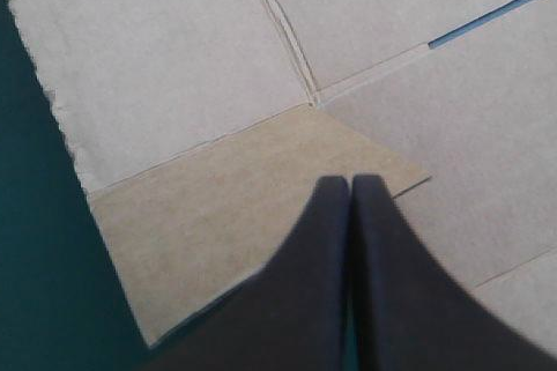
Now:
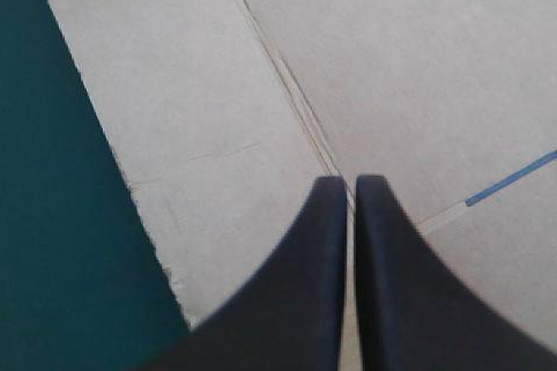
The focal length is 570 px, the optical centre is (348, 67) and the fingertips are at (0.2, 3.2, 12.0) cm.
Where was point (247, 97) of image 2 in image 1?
out of view
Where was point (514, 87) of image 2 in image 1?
out of view
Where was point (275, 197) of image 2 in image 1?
[197, 23]
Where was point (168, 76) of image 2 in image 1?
out of view
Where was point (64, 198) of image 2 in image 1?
out of view
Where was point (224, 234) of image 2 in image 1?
[128, 58]
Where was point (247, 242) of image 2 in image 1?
[158, 70]
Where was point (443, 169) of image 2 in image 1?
[405, 6]
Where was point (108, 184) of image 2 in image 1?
out of view
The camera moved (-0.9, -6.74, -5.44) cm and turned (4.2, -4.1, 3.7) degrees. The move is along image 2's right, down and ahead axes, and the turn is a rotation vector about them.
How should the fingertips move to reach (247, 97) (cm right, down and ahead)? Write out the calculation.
Same point in image 1: out of view, so can't triangulate
Estimated depth ≈ 33.1 cm
Right of the camera = (x − centre x) × depth ÷ focal length = (247 − 348) × 33.1 ÷ 570 = -5.9 cm
Down from the camera = (y − centre y) × depth ÷ focal length = (97 − 67) × 33.1 ÷ 570 = 1.7 cm
Offset = (right, down, depth) − fingertips = (-5.9, 1.7, 33.1) − (0.2, 3.2, 12.0) = (-6.1, -1.5, 21.1) cm
Between the fingers? no
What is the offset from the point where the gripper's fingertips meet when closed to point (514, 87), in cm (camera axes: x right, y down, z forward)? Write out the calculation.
Same point in image 1: out of view, so can't triangulate
Estimated depth ≈ 31.7 cm
Right of the camera = (x − centre x) × depth ÷ focal length = (514 − 348) × 31.7 ÷ 570 = 9.2 cm
Down from the camera = (y − centre y) × depth ÷ focal length = (87 − 67) × 31.7 ÷ 570 = 1.1 cm
Offset = (right, down, depth) − fingertips = (9.2, 1.1, 31.7) − (0.2, 3.2, 12.0) = (9.0, -2.1, 19.7) cm
Between the fingers? no
